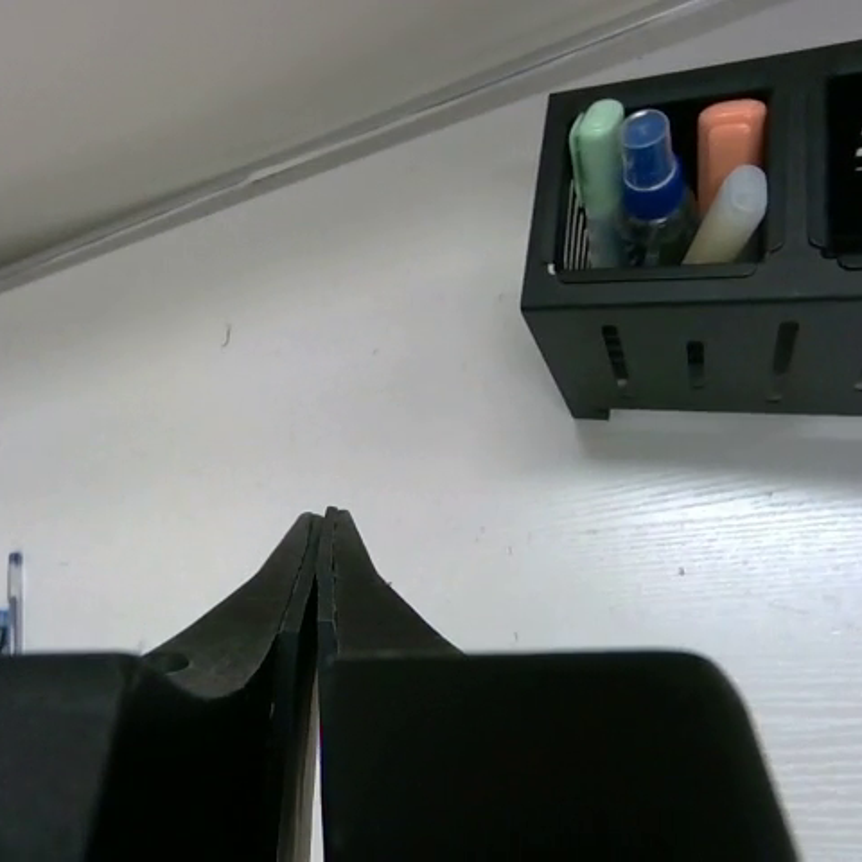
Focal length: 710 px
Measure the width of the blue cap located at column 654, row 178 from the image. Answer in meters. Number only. 0.020
